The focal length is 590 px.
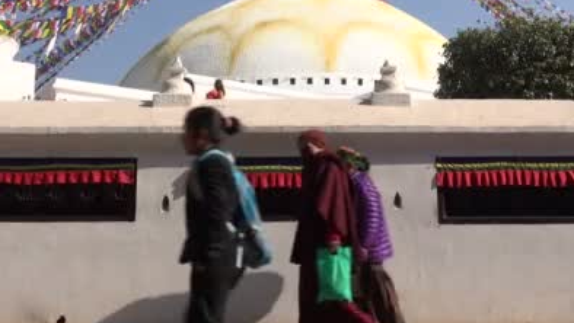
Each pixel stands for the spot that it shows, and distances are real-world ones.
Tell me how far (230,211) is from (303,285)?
1.69 meters

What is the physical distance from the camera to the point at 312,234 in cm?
440

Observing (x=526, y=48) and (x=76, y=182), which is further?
(x=526, y=48)

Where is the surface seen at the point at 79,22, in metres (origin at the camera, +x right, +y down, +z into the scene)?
(-6.24, -4.17, 18.08)

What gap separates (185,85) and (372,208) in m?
3.19

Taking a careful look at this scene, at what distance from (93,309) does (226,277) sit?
3.61 metres

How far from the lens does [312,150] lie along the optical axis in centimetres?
451

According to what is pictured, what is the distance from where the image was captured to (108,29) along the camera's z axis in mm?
21219

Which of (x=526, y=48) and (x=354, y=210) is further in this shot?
(x=526, y=48)

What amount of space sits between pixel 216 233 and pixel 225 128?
60 centimetres

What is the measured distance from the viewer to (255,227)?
3.10 metres

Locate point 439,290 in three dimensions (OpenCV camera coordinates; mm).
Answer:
(1587, 1344, 6042)

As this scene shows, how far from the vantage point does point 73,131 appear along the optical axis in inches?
242

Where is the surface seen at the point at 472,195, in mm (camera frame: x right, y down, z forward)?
(1986, 366, 6235)

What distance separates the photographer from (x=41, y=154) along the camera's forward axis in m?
6.31

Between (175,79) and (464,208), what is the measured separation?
3.65 metres

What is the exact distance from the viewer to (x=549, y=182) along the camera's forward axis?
241 inches

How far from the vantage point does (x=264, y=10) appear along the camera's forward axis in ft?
93.5

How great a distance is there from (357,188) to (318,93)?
1927 centimetres

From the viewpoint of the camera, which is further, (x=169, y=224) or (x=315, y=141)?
(x=169, y=224)

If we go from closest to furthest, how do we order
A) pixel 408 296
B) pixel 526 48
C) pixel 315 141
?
pixel 315 141
pixel 408 296
pixel 526 48

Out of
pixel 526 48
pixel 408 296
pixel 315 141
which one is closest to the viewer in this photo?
pixel 315 141

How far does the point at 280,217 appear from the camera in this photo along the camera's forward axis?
243 inches
